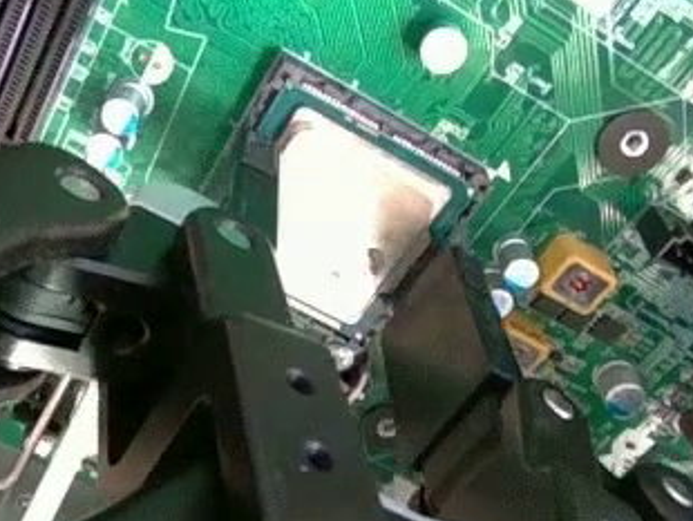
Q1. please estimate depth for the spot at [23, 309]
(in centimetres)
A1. approx. 10.2 cm

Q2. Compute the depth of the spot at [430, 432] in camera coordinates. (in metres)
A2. approx. 0.129 m

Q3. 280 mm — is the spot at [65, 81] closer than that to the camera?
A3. yes

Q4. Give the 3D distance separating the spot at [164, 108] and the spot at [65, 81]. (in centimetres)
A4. approx. 1.7 cm

